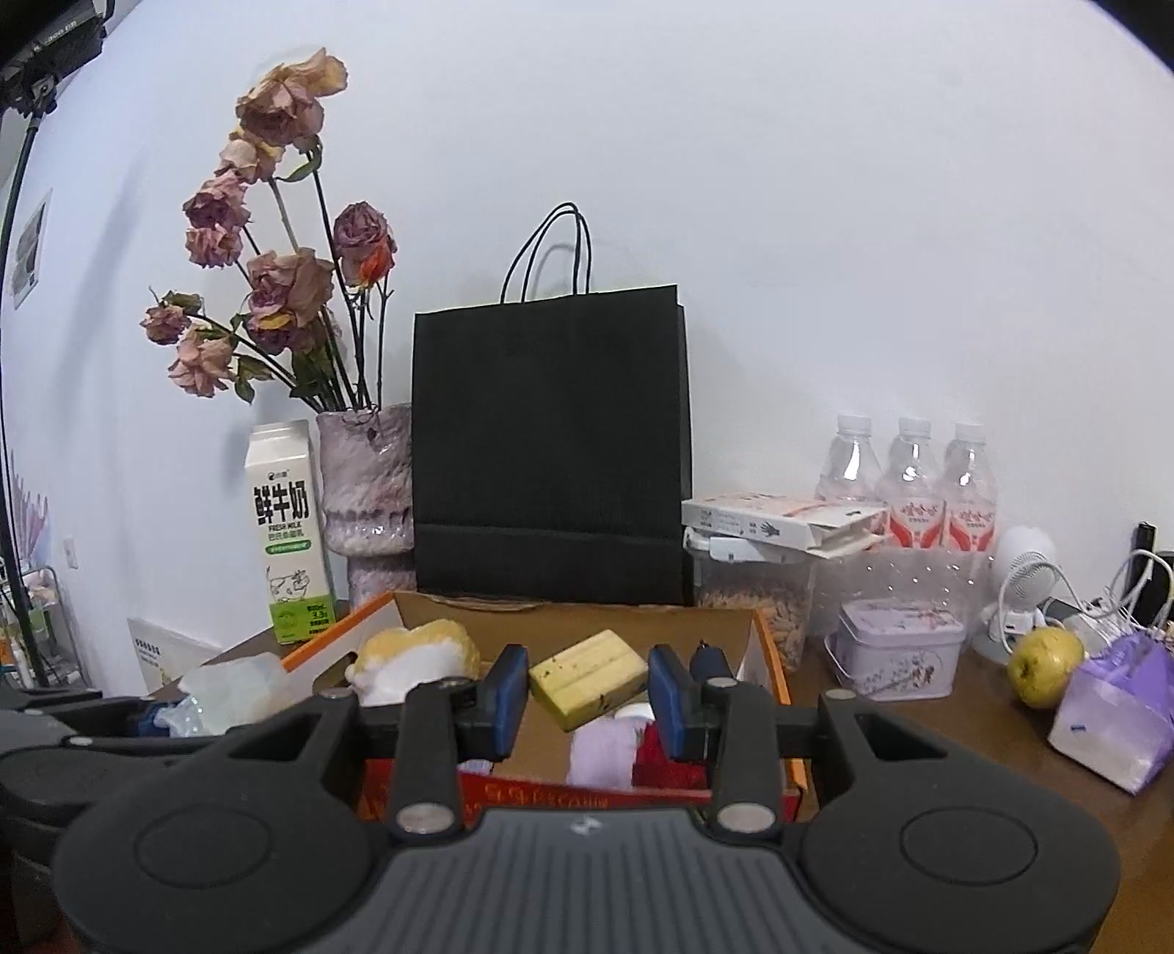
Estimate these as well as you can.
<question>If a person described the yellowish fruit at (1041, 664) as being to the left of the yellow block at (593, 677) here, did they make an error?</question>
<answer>yes</answer>
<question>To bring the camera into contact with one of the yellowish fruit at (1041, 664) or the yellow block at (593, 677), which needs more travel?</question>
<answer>the yellowish fruit</answer>
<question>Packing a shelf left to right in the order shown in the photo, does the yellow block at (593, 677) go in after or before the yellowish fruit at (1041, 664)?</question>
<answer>before</answer>
